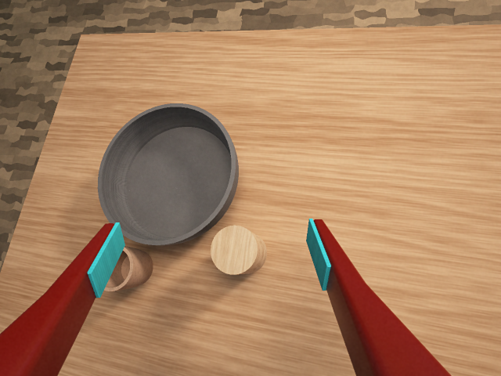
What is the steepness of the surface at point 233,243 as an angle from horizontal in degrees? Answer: 0
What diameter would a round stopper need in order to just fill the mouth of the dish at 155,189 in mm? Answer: 109
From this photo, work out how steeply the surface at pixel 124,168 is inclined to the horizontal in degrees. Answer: 73
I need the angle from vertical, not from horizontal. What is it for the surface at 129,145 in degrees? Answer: 12
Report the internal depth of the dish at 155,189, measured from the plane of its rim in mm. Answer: 26
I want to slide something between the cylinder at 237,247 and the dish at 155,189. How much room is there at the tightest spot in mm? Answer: 12
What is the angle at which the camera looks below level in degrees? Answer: 71
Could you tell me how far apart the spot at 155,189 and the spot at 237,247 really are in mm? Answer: 103
